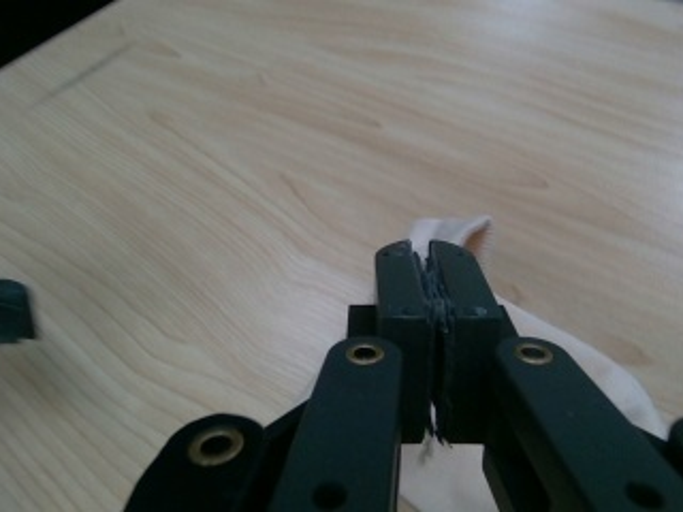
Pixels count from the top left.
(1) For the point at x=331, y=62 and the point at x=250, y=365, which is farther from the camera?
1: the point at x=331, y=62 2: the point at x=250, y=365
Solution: 1
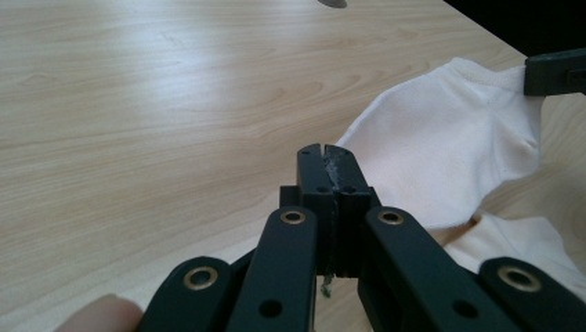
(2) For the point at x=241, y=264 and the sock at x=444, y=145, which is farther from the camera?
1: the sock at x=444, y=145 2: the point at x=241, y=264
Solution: 1
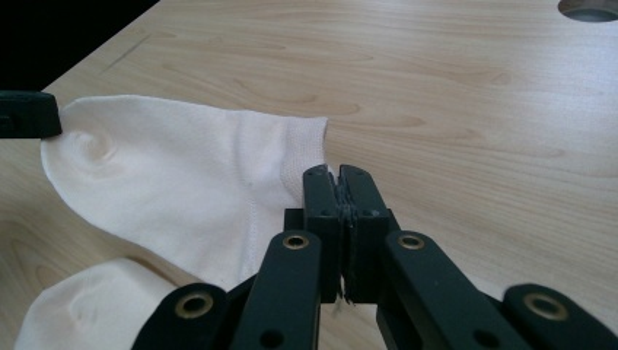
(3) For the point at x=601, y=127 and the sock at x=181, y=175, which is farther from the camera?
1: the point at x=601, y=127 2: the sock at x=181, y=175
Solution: 1
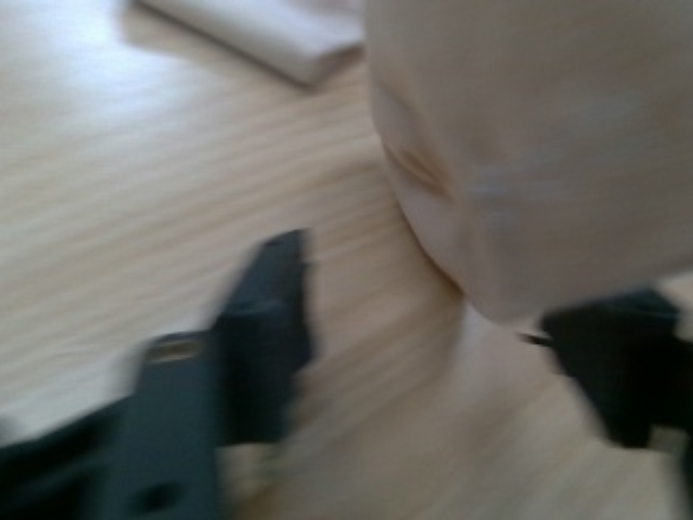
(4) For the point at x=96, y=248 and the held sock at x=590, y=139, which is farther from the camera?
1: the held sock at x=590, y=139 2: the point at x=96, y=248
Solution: 2
